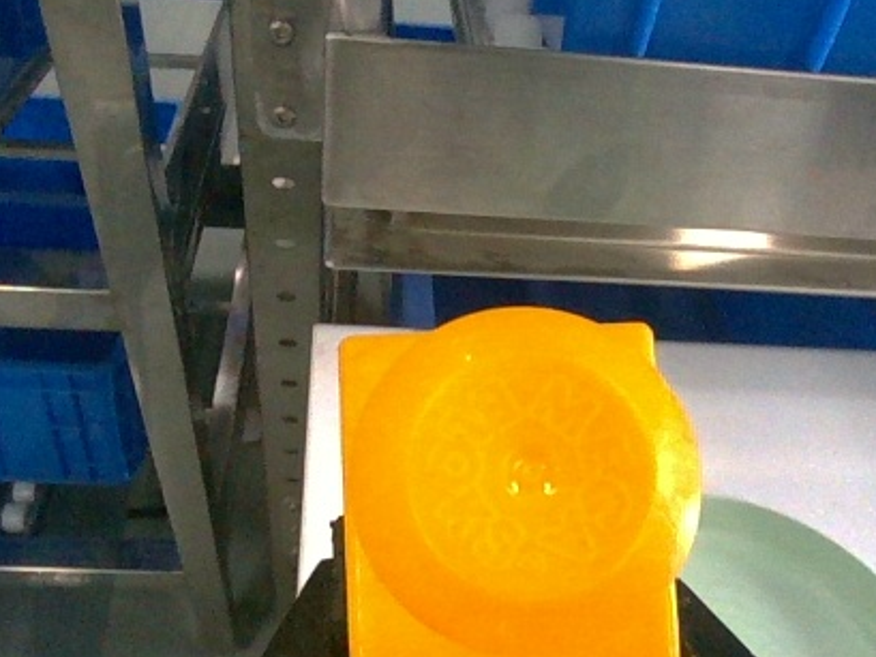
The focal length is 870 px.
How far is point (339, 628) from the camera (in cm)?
7.9
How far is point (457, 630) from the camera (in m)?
0.07
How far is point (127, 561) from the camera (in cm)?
89.9
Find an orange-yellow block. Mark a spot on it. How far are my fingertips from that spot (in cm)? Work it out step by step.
Where the fingertips would meet: at (488, 599), depth ~ 10.0 cm
Orange-yellow block: at (521, 456), depth ~ 7.2 cm
Ahead = object depth - fingertip depth = 7.2 - 10.0 = -2.8 cm
Right of the fingertips ~ 0.0 cm
Down from the fingertips ~ -1.8 cm
Total distance = sqrt(ahead**2 + right**2 + down**2) = sqrt((-2.8)**2 + 0.0**2 + (-1.8)**2) = 3.3 cm
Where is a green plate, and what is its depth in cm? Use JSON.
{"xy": [797, 598], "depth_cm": 37.5}
